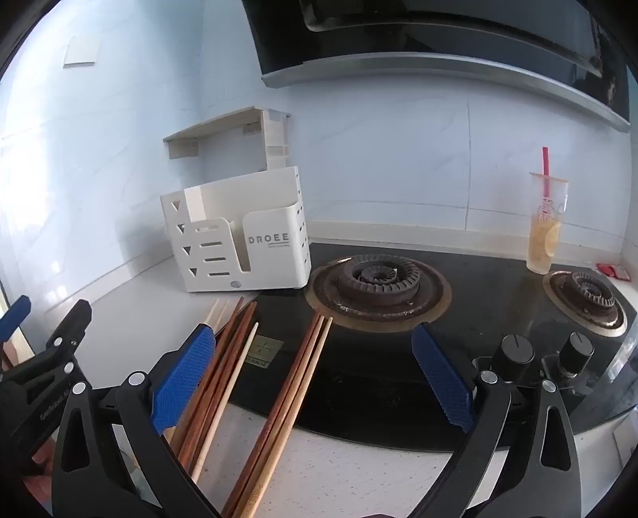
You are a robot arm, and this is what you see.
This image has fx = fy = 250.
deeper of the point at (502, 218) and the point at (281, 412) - The point at (502, 218)
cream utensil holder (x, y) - (239, 247)
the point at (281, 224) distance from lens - 30.3 centimetres
